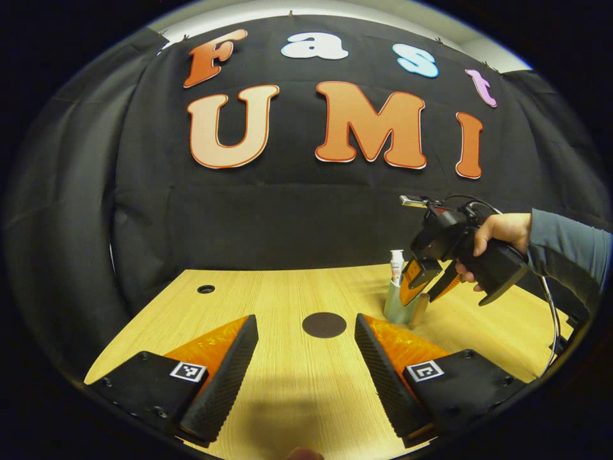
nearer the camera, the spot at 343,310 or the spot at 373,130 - the spot at 343,310
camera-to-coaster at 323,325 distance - 40.9cm
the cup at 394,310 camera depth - 40.0cm
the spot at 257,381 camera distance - 24.3cm
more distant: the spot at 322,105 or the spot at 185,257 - the spot at 185,257
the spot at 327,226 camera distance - 66.4cm
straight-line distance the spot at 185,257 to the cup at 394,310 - 70.4cm
